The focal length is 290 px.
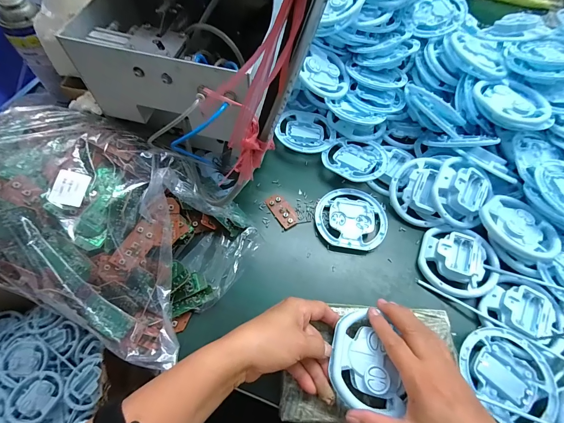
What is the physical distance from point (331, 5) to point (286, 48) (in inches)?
14.32

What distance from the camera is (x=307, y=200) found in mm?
463

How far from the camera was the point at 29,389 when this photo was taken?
0.669 metres

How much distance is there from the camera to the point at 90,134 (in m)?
0.362

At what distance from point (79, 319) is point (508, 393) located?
19.53 inches

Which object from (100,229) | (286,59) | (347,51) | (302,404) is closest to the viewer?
(286,59)

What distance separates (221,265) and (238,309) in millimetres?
67

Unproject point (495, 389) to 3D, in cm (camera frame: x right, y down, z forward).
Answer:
(24.8, 20.7, 34.0)

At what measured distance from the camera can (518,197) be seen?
45.6cm

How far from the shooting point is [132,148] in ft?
1.257

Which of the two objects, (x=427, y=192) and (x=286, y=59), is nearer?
(x=286, y=59)

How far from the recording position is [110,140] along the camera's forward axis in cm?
36.4

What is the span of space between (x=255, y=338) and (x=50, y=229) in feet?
0.864

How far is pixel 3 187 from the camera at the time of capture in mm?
315

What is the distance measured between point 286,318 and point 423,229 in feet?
0.895

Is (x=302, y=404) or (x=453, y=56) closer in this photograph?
(x=302, y=404)

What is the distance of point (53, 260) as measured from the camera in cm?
31.6

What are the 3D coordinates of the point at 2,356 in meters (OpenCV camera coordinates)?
(-0.686, 0.357, 0.719)

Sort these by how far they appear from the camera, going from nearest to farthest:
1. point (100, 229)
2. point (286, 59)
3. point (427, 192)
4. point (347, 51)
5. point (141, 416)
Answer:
point (286, 59) → point (141, 416) → point (100, 229) → point (427, 192) → point (347, 51)

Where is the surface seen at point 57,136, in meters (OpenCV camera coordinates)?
(-0.275, -0.092, 0.358)

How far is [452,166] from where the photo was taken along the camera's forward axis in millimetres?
446

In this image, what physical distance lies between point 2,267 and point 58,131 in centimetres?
16.9

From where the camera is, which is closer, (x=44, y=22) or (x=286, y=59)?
(x=286, y=59)
